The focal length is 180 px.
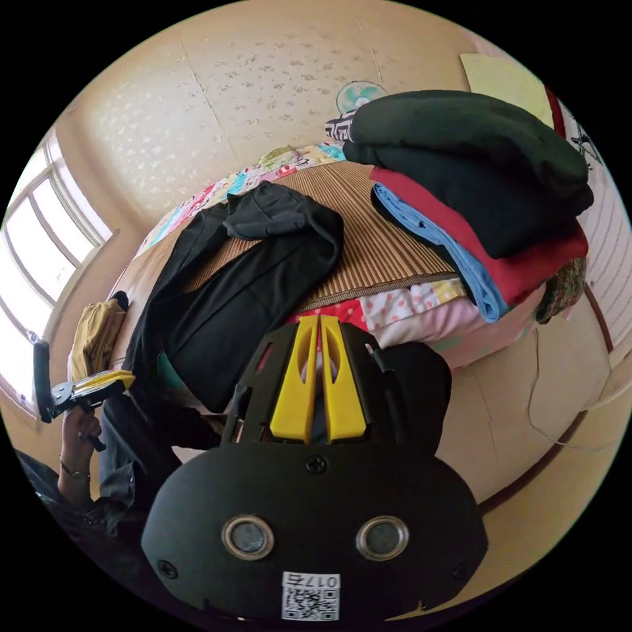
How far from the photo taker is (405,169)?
0.559 ft

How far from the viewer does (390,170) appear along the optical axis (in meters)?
0.242

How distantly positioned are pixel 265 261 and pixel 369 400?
33.1cm

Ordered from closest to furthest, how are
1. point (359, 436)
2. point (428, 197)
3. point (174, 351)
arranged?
point (359, 436)
point (428, 197)
point (174, 351)

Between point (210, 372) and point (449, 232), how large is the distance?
41.0 centimetres

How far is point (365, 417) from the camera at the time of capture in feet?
0.204

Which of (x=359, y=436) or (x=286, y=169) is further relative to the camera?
(x=286, y=169)

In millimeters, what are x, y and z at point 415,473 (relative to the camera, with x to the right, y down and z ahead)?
(30, 45, 39)

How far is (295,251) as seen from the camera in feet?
1.083

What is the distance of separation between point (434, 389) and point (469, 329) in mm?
132

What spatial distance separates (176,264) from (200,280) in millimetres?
183

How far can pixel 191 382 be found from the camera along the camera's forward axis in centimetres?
26.9

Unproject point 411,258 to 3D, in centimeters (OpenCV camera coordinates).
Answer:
(15.8, -10.7, 27.1)

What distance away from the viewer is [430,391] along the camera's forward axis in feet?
0.639

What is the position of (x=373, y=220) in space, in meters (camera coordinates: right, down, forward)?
(0.124, -0.218, 0.349)

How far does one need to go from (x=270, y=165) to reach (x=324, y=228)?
45.68 inches

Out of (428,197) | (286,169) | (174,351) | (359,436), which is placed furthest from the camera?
(286,169)

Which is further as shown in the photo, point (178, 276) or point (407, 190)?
point (178, 276)

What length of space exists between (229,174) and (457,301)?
187.1 centimetres

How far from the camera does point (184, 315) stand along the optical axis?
1.079ft

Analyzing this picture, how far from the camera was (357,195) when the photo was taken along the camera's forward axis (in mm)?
435

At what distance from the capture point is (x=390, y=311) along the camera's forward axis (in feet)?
0.794
